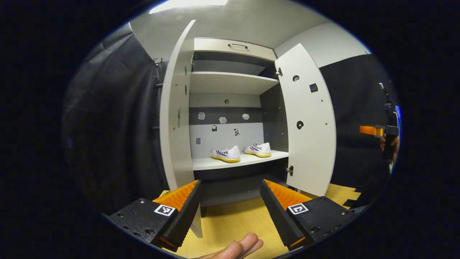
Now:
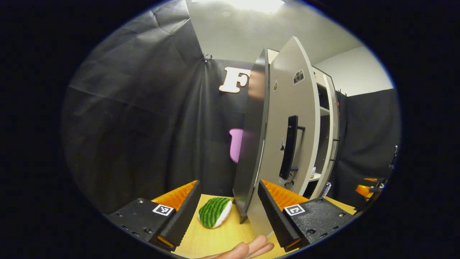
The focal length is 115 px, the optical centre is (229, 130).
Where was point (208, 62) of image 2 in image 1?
[159, 64]
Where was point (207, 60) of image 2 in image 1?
[158, 63]
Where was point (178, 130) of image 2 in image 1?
[134, 131]
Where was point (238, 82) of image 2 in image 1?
hidden
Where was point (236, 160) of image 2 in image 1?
hidden
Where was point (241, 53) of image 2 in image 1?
hidden
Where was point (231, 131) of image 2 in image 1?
hidden
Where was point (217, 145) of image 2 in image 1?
hidden
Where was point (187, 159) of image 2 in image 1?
[148, 157]
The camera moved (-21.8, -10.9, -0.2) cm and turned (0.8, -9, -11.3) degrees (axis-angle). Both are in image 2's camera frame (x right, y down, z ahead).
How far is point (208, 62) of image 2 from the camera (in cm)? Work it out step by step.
Same point in image 1: (159, 64)
Lens distortion: too large to triangulate
Estimated depth ~ 93.6 cm
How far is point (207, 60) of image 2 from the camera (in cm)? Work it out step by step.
Same point in image 1: (158, 63)
Lens distortion: too large to triangulate
Estimated depth ~ 92.8 cm
